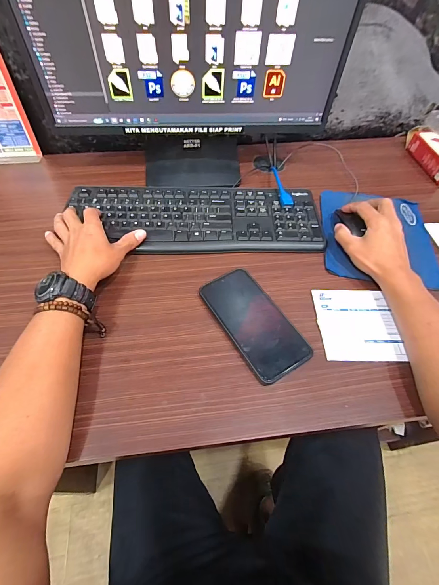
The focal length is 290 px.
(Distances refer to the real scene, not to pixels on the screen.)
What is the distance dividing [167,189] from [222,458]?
87.0cm

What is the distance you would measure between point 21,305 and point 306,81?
0.573 m

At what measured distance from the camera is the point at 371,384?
0.355 metres

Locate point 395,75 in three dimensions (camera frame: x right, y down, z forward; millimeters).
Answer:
(369, -459, 622)

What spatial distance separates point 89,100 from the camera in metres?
0.475

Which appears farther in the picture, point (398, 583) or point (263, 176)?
point (398, 583)

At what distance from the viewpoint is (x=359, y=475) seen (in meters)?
0.499

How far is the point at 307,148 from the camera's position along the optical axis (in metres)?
0.603

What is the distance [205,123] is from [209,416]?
490 millimetres

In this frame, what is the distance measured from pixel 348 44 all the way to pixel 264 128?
9.40 inches

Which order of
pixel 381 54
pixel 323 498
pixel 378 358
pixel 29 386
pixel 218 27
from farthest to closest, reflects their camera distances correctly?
pixel 381 54 → pixel 323 498 → pixel 218 27 → pixel 378 358 → pixel 29 386

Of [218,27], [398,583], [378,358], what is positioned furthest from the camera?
[398,583]

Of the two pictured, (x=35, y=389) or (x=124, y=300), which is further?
(x=124, y=300)

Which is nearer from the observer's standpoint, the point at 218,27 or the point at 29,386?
the point at 29,386

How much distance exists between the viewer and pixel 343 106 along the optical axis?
0.663m

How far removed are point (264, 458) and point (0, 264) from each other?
96.3cm

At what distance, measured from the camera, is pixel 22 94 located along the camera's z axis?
537 millimetres

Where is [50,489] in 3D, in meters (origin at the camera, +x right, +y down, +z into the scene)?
(-0.156, 0.181, 0.256)

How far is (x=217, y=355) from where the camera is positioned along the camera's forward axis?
0.366 metres

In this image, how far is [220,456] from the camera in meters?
0.961

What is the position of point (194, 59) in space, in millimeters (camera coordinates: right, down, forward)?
(-41, -364, 447)

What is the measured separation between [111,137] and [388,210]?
1.895 feet

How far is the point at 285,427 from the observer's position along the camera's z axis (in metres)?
0.320
